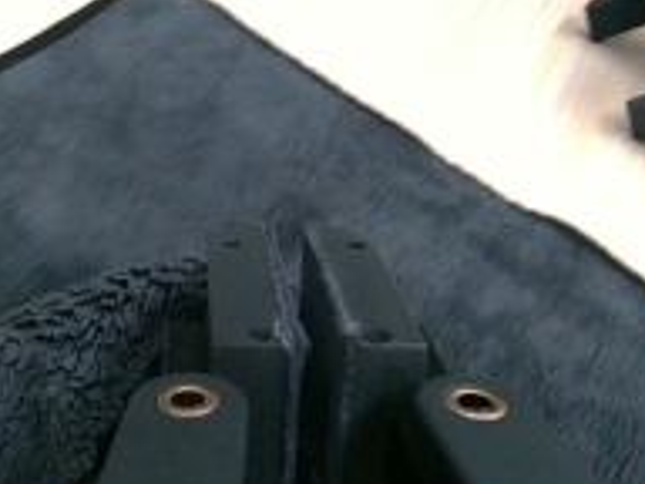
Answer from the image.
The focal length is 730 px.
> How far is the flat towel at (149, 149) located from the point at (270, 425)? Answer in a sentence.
My estimate is 0.175 m.
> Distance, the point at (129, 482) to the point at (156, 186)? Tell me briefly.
Around 0.178 m, point to point.
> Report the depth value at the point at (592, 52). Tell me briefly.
Close to 0.399 m.
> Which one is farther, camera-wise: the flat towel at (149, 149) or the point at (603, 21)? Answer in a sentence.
That would be the point at (603, 21).
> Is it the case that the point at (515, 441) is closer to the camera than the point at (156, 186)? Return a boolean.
true
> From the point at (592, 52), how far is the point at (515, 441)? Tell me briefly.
approx 0.369 m
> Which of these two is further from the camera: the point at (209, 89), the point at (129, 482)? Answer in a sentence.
The point at (209, 89) is further.
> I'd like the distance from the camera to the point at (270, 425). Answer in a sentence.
It's about 0.081 m away.
